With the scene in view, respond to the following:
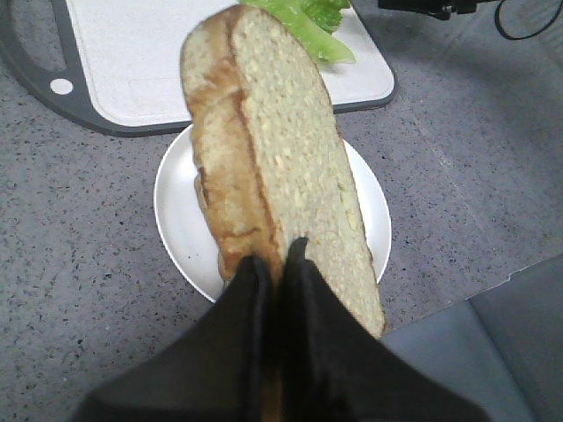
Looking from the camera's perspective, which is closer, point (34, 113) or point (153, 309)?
point (153, 309)

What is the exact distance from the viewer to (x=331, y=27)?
1.517 feet

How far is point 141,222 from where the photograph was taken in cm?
30.8

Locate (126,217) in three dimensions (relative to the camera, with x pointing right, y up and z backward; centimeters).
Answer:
(-10.9, -0.5, -30.6)

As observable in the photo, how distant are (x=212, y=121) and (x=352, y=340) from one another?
2.71 inches

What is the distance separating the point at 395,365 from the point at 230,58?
87 mm

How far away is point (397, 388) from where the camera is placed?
6.4 centimetres

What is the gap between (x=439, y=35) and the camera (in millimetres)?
537

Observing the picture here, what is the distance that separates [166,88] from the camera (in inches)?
14.20

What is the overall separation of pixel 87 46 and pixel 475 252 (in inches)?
14.81

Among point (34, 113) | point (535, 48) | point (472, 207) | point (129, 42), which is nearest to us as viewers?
point (34, 113)

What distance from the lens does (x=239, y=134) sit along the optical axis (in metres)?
0.12

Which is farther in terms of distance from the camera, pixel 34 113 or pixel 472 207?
pixel 472 207

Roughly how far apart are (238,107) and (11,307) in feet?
0.73

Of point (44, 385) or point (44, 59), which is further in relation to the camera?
point (44, 59)

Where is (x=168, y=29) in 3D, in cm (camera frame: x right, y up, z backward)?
(-10.3, 16.5, -39.1)

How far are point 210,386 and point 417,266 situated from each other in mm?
328

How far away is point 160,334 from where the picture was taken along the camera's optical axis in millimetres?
279

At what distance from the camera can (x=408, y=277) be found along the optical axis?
35.7 centimetres

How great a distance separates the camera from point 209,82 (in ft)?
0.39

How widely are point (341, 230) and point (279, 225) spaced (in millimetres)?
54

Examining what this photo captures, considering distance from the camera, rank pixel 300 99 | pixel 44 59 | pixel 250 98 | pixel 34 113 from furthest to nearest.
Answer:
1. pixel 44 59
2. pixel 34 113
3. pixel 300 99
4. pixel 250 98

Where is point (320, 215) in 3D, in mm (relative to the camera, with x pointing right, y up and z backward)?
(14, -2, -151)
